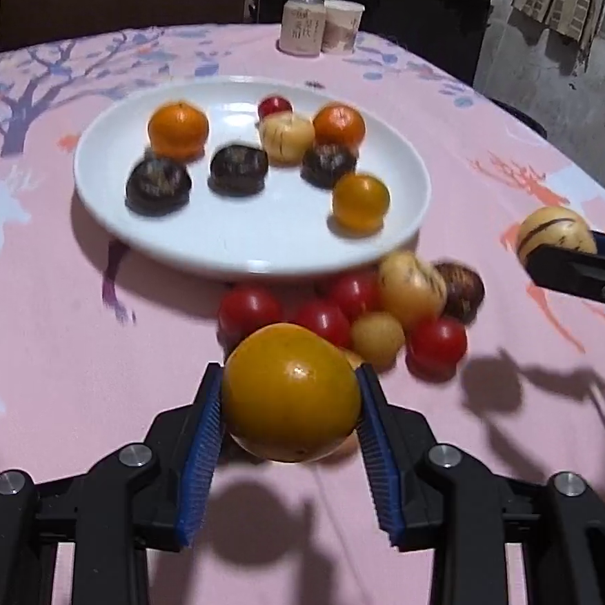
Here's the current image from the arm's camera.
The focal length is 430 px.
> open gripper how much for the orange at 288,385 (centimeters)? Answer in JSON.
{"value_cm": 3.5}
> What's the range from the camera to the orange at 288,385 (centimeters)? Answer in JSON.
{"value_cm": 9.7}
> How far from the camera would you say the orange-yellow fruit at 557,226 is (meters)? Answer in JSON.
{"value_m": 0.154}
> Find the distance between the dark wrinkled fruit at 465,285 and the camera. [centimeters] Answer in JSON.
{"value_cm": 24.0}
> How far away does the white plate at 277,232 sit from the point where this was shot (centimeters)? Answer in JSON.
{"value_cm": 27.0}
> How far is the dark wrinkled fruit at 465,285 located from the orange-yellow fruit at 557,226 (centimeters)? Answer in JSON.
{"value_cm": 9.0}
